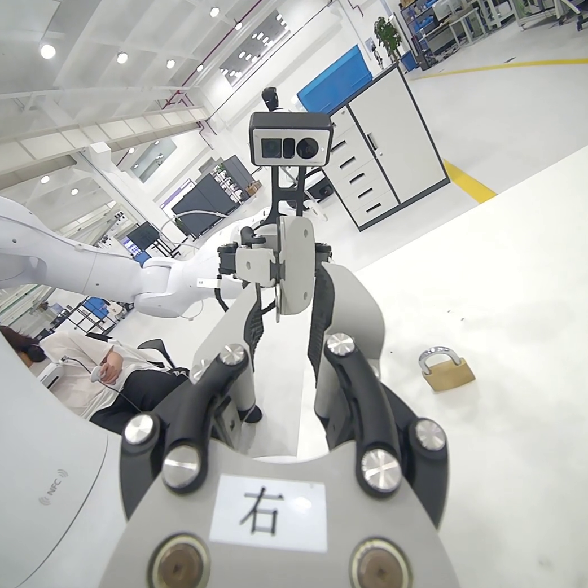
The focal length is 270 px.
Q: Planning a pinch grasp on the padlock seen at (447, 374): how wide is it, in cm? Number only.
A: 4.5
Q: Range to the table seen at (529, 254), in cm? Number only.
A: 33.2
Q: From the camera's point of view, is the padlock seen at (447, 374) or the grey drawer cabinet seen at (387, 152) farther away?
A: grey drawer cabinet
